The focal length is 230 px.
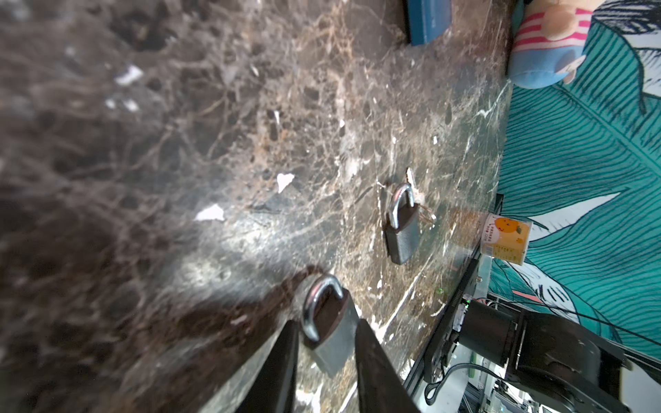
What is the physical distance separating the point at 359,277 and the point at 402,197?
0.059 meters

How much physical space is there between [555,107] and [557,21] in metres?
0.207

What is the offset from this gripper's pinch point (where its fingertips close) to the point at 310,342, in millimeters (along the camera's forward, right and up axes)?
(13, -5, -11)

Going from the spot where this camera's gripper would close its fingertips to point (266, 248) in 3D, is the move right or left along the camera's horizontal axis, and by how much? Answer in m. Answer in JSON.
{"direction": "left", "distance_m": 0.021}

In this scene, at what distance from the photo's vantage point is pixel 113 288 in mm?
58

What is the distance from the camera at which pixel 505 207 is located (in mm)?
526

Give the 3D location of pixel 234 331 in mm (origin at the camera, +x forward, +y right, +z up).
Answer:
(85, -33, -45)

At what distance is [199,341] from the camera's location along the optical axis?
0.251ft

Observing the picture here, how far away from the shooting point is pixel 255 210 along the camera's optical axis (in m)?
0.082

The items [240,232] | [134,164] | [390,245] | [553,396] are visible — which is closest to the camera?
[134,164]

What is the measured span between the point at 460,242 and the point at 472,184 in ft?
0.245

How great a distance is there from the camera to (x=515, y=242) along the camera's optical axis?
386mm

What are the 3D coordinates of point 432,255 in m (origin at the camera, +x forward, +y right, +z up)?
(0.239, 0.112, -0.054)

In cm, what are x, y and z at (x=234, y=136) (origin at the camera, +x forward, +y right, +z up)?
(7.2, -2.8, 1.8)

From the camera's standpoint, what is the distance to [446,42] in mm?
169

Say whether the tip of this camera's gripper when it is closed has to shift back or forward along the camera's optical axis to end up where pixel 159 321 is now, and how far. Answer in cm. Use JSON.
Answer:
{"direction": "back", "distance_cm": 2.7}

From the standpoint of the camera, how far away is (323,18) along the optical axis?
8.8 cm

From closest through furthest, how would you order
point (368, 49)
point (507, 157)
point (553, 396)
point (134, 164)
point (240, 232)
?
point (134, 164), point (240, 232), point (368, 49), point (553, 396), point (507, 157)

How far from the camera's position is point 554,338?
258 mm

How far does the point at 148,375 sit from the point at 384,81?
0.146 meters

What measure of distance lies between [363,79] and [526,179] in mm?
541

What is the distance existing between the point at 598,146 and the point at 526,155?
9.2 cm

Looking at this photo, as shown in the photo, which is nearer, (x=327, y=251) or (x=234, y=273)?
(x=234, y=273)

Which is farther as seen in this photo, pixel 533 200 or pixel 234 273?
pixel 533 200

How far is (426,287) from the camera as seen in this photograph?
24.4 cm

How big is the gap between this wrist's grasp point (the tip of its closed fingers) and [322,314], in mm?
18

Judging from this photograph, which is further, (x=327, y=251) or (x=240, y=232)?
(x=327, y=251)
